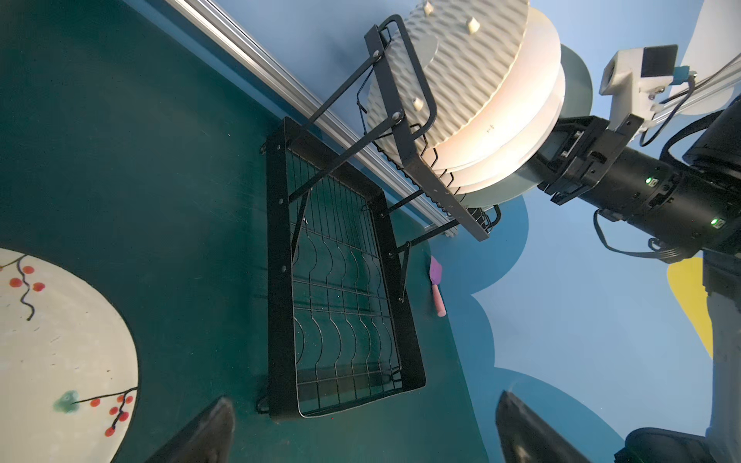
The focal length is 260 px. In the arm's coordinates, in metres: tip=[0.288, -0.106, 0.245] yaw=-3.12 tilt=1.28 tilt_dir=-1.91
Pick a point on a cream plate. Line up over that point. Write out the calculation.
Cream plate: pixel (68, 352)
Going straight down, the gripper lands at: (149, 443)
Gap right in the image ≈ -0.077 m
Gap up in the image ≈ 0.051 m
Image right, in the arm's axes = (cos(yaw), sin(yaw)) = (cos(-3.12), sin(-3.12)) = (-1.000, -0.022)
Image up, in the arm's axes = (-sin(yaw), cos(yaw)) = (0.022, -1.000)
Move = gap right × image right + gap up × image up = -0.077 × (-1.000, -0.022) + 0.051 × (0.022, -1.000) = (0.078, -0.049) m
New position = tip + move = (0.288, -0.106) + (0.078, -0.049) = (0.366, -0.155) m
Distance to move = √(0.078² + (-0.049)²) = 0.092 m
Lined up before the move (within 0.02 m)? 0.092 ≥ 0.02, so no
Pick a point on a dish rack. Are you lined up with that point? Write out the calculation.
Dish rack: pixel (343, 346)
Going straight down, the gripper lands at: (149, 443)
Gap right in the image ≈ 0.217 m
Gap up in the image ≈ 0.129 m
Image right, in the arm's axes = (cos(yaw), sin(yaw)) = (cos(-3.12), sin(-3.12)) = (-1.000, -0.022)
Image up, in the arm's axes = (-sin(yaw), cos(yaw)) = (0.022, -1.000)
Move = gap right × image right + gap up × image up = 0.217 × (-1.000, -0.022) + 0.129 × (0.022, -1.000) = (-0.214, -0.134) m
New position = tip + move = (0.288, -0.106) + (-0.214, -0.134) = (0.074, -0.240) m
Distance to move = √((-0.214)² + (-0.134)²) = 0.252 m
Lined up (within 0.02 m)? 0.252 ≥ 0.02, so no
